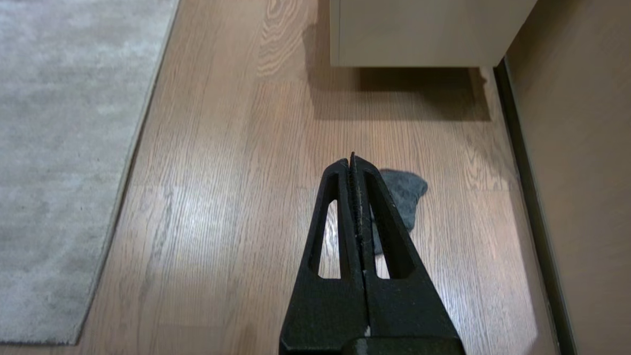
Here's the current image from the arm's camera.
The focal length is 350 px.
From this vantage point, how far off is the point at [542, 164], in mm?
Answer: Its depth is about 695 millimeters.
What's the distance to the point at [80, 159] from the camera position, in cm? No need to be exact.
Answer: It's roughly 82 centimeters from the lens.
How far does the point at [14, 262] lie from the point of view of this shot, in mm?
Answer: I'd estimate 720 millimeters.
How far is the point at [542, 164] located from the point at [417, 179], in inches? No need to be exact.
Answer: 10 inches or so.
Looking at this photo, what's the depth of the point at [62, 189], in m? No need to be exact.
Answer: Close to 0.79 meters.
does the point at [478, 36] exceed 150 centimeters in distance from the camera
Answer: no
